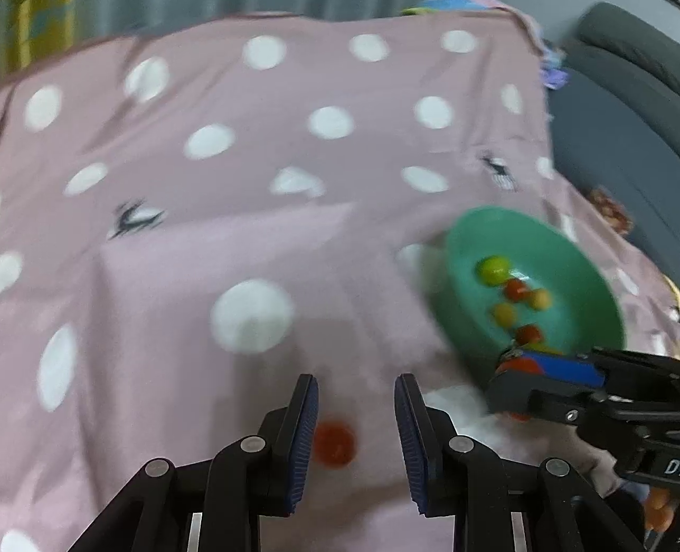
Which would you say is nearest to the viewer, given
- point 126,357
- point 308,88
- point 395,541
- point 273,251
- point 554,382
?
point 554,382

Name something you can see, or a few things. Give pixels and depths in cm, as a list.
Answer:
- small red fruit [334, 443]: 20.7 cm

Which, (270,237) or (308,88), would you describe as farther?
(308,88)

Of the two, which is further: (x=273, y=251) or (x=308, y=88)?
(x=308, y=88)

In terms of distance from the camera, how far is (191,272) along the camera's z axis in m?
0.281

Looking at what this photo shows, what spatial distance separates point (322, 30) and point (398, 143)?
275 millimetres

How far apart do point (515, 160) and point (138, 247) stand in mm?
657

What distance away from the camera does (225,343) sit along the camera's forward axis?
0.250m

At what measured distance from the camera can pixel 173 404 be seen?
0.677ft

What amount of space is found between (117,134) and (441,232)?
50.9 cm

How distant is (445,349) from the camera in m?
0.237

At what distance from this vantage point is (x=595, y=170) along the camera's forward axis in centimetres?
54.8

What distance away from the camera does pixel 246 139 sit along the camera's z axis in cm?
44.8

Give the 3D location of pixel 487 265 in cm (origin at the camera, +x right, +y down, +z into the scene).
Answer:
(15.9, -1.3, 32.6)

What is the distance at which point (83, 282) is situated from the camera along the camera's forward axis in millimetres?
228

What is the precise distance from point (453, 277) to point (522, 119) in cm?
55.9

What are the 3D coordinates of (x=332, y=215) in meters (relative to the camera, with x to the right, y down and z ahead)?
(-0.008, -0.063, 0.334)

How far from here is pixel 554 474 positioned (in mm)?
56
